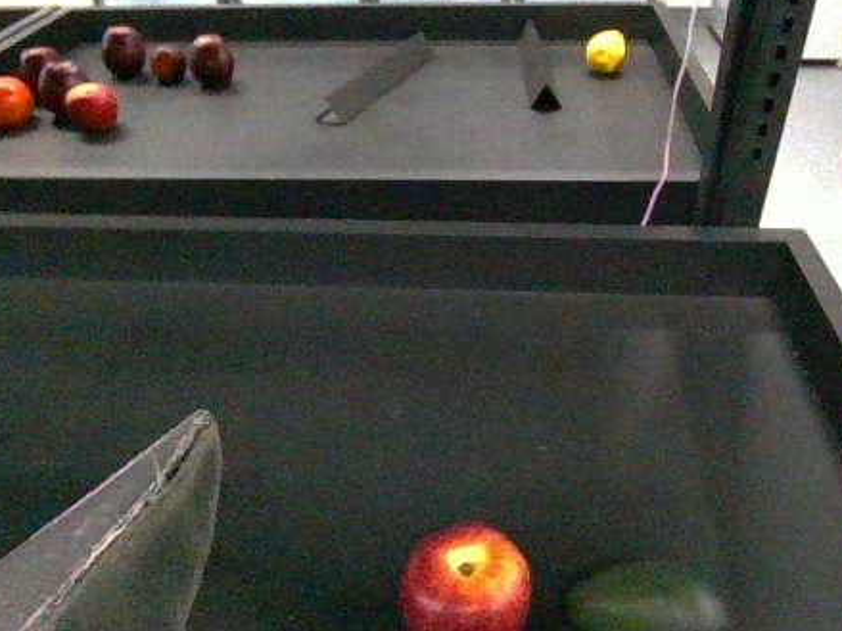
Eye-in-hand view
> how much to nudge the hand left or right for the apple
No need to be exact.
Left 12 mm
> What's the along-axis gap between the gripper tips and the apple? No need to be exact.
219 mm
